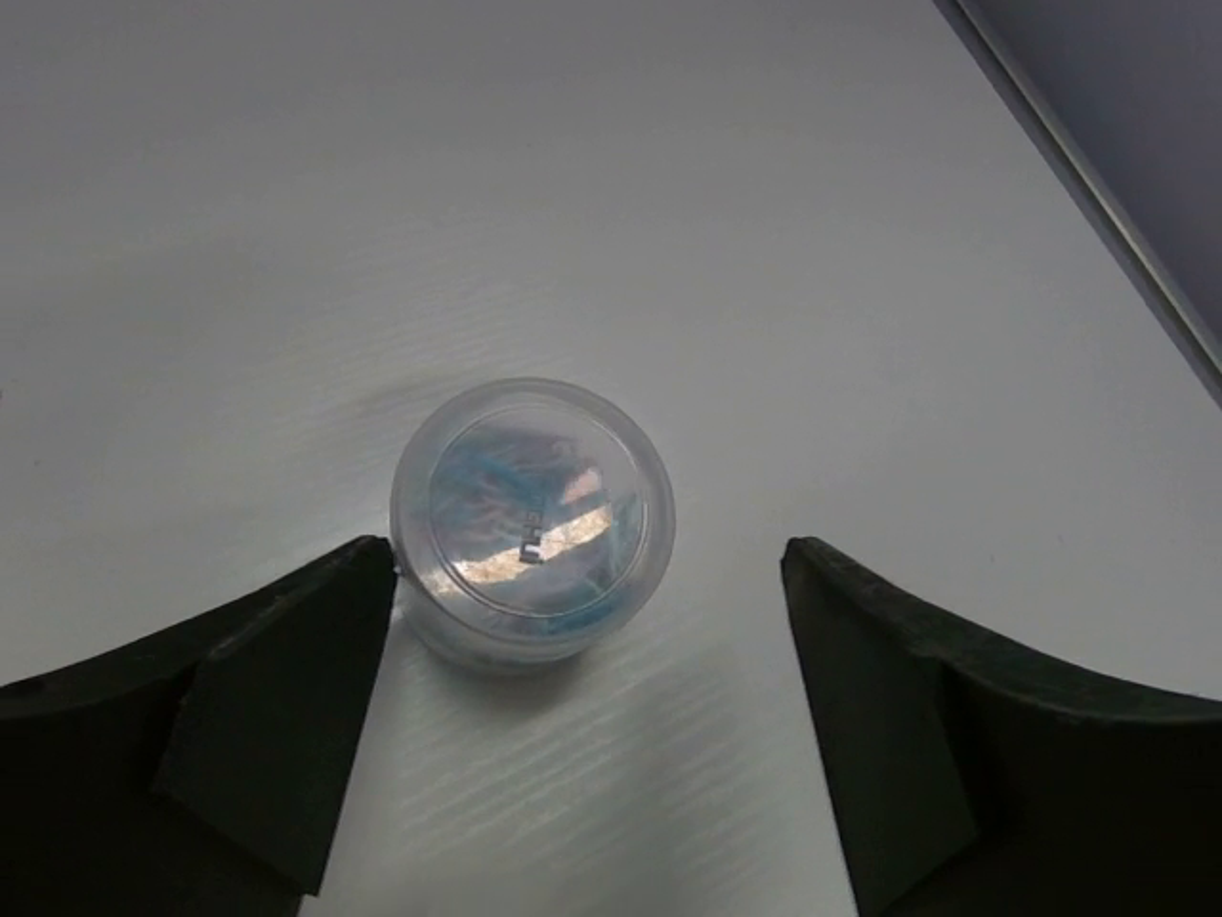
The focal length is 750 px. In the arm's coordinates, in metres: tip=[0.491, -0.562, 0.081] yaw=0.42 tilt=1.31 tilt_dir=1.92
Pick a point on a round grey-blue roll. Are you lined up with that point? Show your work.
Round grey-blue roll: pixel (533, 520)
Going straight down, the gripper lands at: (587, 550)
Error right in the picture: about -0.011 m
Error up in the picture: about 0.006 m
Picture right, in the arm's axes = (cos(yaw), sin(yaw)) = (cos(0.42), sin(0.42)) = (0.913, 0.408)
Picture up, in the arm's axes = (-sin(yaw), cos(yaw)) = (-0.408, 0.913)
Move = error right * picture right + error up * picture up = -0.011 * (0.913, 0.408) + 0.006 * (-0.408, 0.913) = (-0.012, 0.001) m
New position = tip + move = (0.491, -0.562) + (-0.012, 0.001) = (0.479, -0.561) m
Length of the move = sqrt((-0.012)^2 + 0.001^2) = 0.012 m
Lined up (within 0.02 m)? 0.012 < 0.02, so yes
